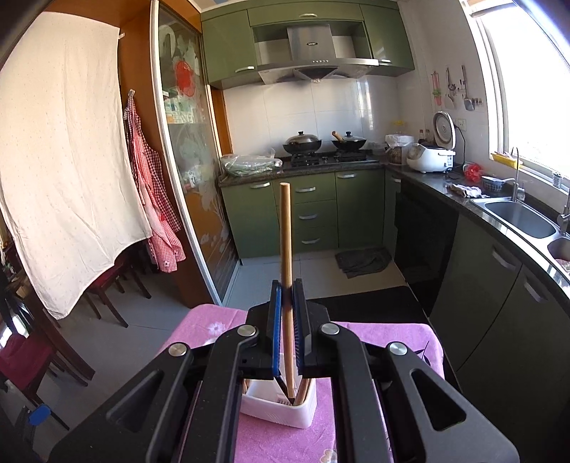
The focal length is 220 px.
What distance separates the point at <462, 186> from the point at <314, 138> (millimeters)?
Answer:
Roughly 1168 mm
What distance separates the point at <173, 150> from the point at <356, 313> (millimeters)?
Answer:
Roughly 1446 mm
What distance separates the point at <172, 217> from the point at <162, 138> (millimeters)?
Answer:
Roughly 437 mm
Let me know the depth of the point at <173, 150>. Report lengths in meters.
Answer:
Roughly 1.027 m
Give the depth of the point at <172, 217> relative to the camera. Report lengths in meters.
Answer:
Roughly 1.106 m
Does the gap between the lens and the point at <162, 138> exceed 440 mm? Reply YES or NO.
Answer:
YES
